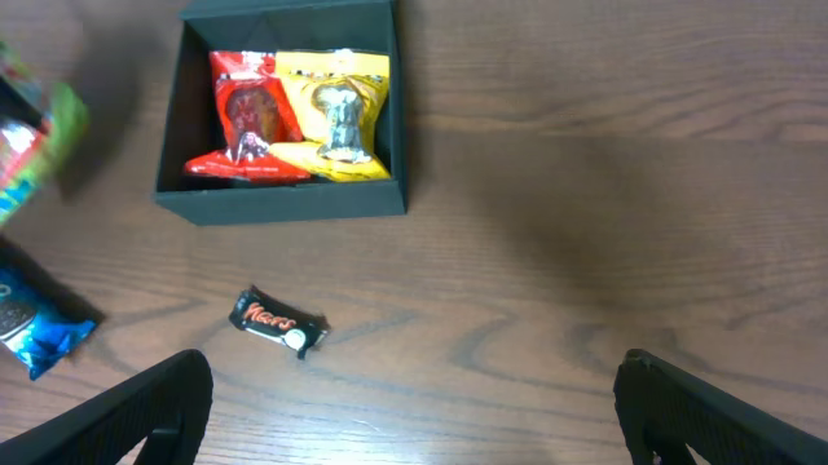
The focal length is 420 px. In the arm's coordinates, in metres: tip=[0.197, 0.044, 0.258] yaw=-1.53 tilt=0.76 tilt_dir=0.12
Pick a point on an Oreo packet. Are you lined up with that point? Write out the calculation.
Oreo packet: pixel (42, 335)
Where the gripper would land if it went straight down: (434, 378)
Offset right in the image ≈ -0.326 m
Offset up in the image ≈ 0.031 m
Image right, in the arm's axes = (cos(yaw), sin(yaw)) = (cos(-1.53), sin(-1.53)) = (0.041, -0.999)
Image up, in the arm's axes = (-sin(yaw), cos(yaw)) = (0.999, 0.041)
Move = offset right × image right + offset up × image up = -0.326 × (0.041, -0.999) + 0.031 × (0.999, 0.041) = (0.018, 0.327) m
New position = tip + move = (0.197, 0.044) + (0.018, 0.327) = (0.215, 0.371) m
Distance to move = √(0.018² + 0.327²) = 0.327 m
Lined up (within 0.02 m)? 0.327 ≥ 0.02, so no
